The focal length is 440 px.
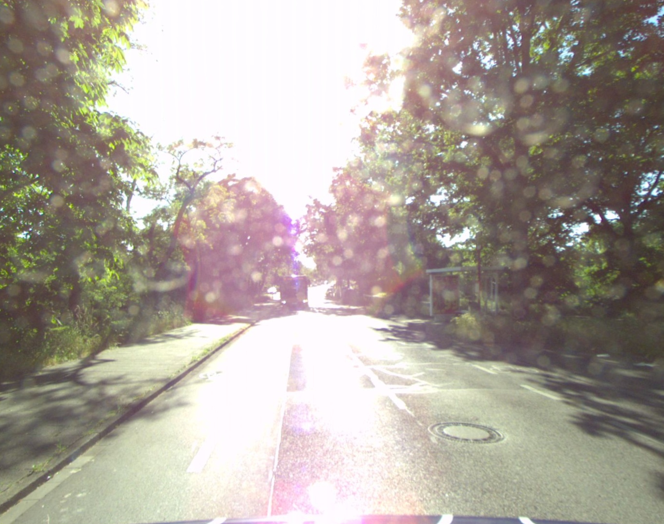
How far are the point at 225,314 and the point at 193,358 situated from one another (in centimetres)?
1834

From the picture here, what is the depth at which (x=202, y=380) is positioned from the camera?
8.37 metres

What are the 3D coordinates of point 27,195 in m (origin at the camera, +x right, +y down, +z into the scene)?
(-8.03, -1.73, 11.15)

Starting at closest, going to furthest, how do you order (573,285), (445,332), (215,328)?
(445,332) → (215,328) → (573,285)

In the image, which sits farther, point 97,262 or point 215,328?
point 215,328

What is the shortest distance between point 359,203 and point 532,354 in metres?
22.4

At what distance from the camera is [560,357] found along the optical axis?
35.3 feet

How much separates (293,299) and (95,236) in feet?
95.3

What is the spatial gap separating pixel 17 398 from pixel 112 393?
1368mm

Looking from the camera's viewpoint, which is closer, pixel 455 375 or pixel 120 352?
pixel 455 375

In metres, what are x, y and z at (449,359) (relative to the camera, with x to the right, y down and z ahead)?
(2.72, 2.34, 10.55)

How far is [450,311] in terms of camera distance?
2044cm

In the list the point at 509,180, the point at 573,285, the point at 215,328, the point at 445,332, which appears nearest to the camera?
the point at 509,180

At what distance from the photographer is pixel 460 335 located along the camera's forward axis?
46.4ft

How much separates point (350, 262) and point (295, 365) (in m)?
44.5

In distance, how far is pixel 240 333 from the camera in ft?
54.3

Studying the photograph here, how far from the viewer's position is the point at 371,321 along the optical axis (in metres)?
23.1

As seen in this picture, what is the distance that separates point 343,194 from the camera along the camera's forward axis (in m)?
27.7

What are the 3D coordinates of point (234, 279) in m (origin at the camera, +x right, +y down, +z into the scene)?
(-9.39, 1.74, 41.24)

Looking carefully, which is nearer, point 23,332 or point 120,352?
point 23,332

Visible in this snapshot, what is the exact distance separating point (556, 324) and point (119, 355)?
12431 millimetres

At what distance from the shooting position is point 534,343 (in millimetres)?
12075

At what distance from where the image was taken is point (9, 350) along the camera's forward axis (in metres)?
8.90
